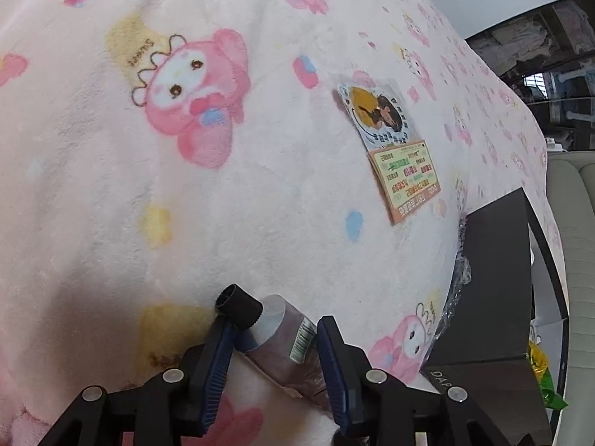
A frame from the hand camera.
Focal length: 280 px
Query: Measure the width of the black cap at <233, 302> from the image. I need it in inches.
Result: 0.5
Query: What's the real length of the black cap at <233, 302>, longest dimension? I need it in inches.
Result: 0.7
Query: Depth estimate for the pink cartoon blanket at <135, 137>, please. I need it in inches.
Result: 3.9
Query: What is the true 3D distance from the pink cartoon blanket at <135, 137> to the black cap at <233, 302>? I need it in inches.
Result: 3.2
